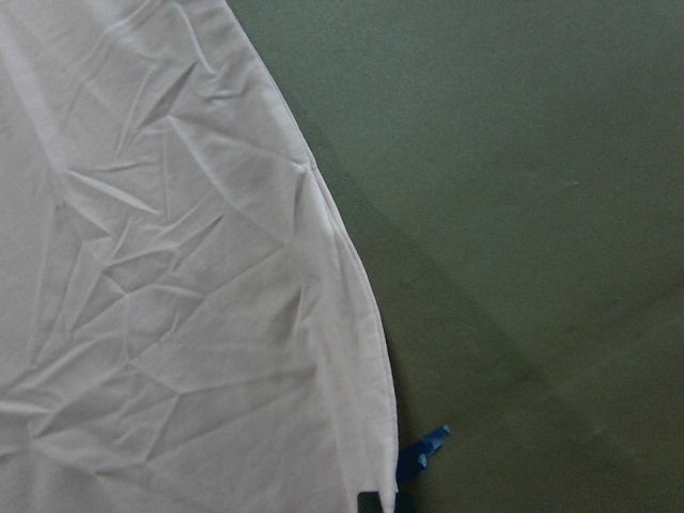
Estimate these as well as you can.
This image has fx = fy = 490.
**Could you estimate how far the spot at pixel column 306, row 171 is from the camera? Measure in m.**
Its depth is about 0.211 metres.

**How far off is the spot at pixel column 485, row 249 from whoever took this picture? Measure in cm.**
I'd estimate 19.4 centimetres.

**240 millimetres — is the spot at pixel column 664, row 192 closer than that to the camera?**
Yes.

